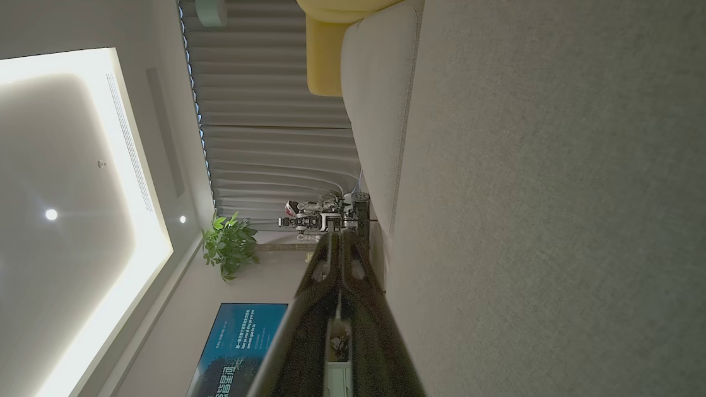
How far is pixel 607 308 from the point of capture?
15.6cm

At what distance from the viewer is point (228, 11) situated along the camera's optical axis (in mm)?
3271

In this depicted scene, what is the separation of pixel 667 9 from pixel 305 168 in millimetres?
4233

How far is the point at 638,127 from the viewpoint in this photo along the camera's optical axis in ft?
0.439

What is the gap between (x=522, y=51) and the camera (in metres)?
0.196

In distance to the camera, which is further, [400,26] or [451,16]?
[400,26]

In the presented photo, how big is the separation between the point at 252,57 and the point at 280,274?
2.587 meters

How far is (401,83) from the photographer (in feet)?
2.199

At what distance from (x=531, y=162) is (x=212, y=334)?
3.453 meters

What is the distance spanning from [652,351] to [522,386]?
0.100 meters

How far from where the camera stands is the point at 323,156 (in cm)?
418.9

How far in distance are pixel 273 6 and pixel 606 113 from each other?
12.812ft

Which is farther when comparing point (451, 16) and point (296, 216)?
point (296, 216)

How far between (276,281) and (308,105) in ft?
7.146

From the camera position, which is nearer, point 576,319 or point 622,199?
point 622,199

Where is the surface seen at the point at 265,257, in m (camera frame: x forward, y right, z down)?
(4.039, -1.132, 0.772)

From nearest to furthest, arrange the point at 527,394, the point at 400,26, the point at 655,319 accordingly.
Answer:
the point at 655,319
the point at 527,394
the point at 400,26

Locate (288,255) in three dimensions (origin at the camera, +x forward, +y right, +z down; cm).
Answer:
(402.1, -83.2, 74.1)

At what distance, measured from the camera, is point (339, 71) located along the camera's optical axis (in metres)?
2.729

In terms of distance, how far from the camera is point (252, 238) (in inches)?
160.64

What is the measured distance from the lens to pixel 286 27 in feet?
11.266

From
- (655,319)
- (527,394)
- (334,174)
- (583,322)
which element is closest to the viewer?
(655,319)

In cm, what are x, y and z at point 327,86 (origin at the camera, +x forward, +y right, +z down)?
(283.2, -23.5, -102.2)
